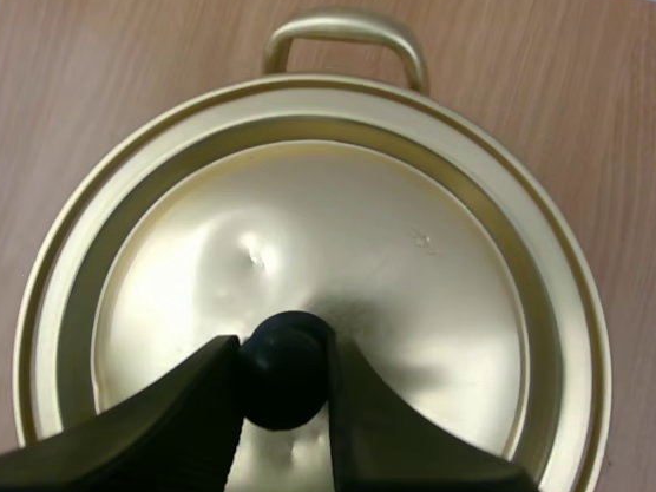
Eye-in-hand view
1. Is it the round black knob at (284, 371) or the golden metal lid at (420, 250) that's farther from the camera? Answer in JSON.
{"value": "golden metal lid"}
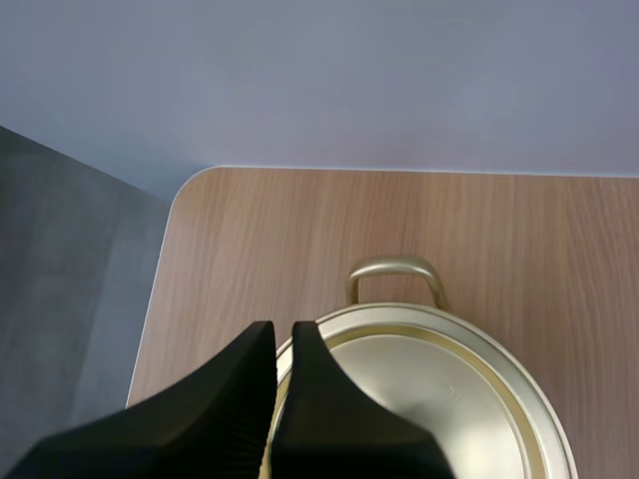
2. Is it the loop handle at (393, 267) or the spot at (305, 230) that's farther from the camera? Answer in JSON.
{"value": "spot at (305, 230)"}
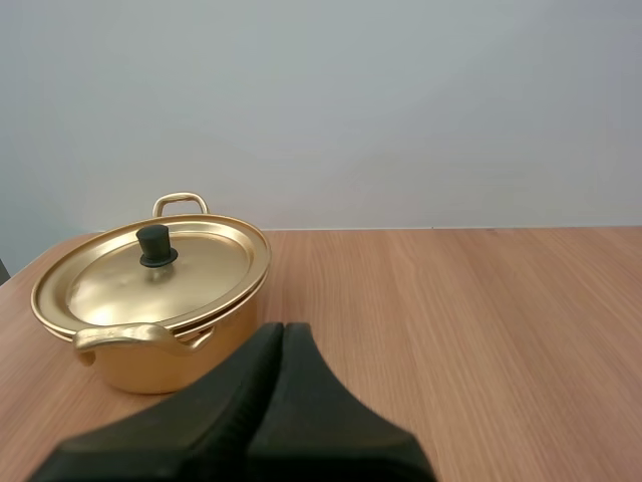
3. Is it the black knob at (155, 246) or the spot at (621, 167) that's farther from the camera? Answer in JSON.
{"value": "spot at (621, 167)"}
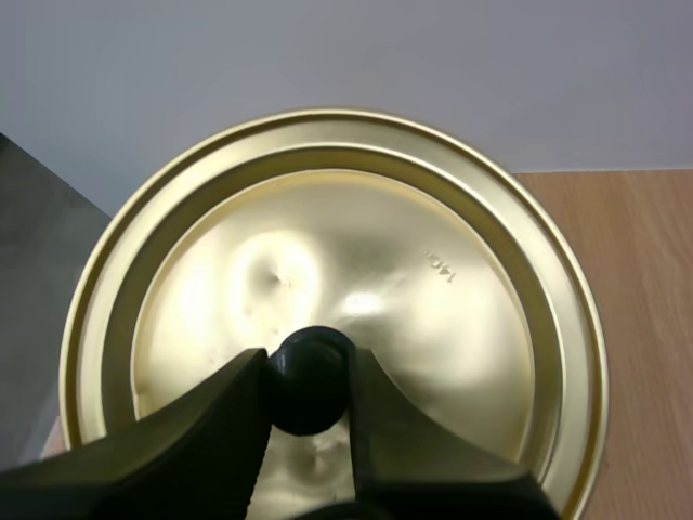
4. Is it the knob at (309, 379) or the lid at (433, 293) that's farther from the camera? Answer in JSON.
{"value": "lid"}
